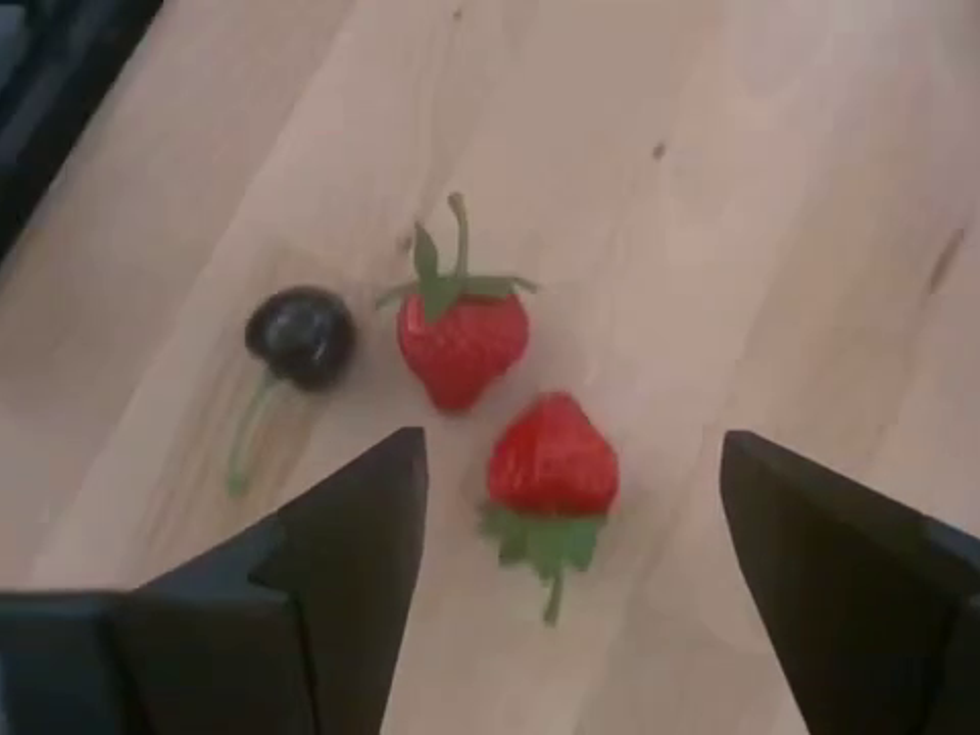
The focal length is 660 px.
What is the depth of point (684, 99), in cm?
19.0
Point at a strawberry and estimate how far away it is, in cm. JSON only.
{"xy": [462, 319], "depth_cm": 14.8}
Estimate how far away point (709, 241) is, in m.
0.186
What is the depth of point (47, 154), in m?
0.175
